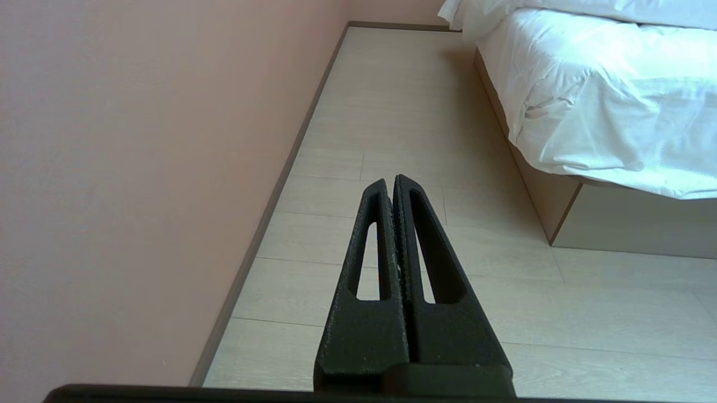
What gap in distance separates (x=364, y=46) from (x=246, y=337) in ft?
6.786

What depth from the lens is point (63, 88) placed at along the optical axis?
1.196 feet

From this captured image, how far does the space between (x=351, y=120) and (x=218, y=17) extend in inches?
37.99

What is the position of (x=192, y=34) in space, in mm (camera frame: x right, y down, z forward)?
(-280, -291, 607)

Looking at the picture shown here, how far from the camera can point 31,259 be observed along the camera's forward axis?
13.64 inches

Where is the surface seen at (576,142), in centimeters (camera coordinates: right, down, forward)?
(49.1, -14.7, 81.6)

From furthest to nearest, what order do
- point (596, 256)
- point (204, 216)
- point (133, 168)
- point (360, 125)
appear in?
point (360, 125)
point (596, 256)
point (204, 216)
point (133, 168)

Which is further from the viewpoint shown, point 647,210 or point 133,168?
point 647,210

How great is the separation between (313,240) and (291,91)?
543 millimetres

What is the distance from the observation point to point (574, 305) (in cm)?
92.6

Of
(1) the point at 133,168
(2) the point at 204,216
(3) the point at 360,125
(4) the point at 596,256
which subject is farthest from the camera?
(3) the point at 360,125

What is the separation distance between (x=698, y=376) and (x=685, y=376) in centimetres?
3.1

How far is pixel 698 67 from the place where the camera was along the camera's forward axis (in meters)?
0.719

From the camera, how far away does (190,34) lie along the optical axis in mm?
599

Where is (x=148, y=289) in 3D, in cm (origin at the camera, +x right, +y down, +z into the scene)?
(-31.6, 12.4, 54.1)

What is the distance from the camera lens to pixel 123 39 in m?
0.445

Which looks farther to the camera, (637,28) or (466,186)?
(466,186)

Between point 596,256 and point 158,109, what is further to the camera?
point 596,256

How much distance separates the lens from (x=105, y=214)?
439mm

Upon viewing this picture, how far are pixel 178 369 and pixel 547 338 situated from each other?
800 millimetres

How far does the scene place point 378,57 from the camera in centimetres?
223.2

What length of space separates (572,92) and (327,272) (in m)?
0.719

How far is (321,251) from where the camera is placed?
3.424ft
